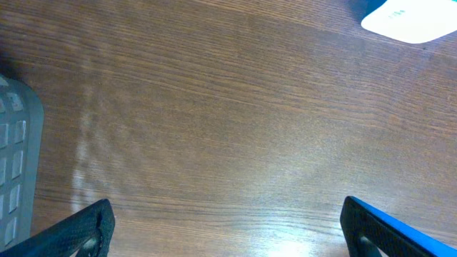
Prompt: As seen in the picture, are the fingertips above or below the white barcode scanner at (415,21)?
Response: Below.

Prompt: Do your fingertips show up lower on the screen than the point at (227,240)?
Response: No.

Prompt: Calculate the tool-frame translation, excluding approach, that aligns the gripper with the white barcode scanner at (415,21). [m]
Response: Right 0.20 meters, up 0.07 meters.

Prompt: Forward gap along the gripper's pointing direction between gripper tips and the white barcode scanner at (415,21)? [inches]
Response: 8 inches.

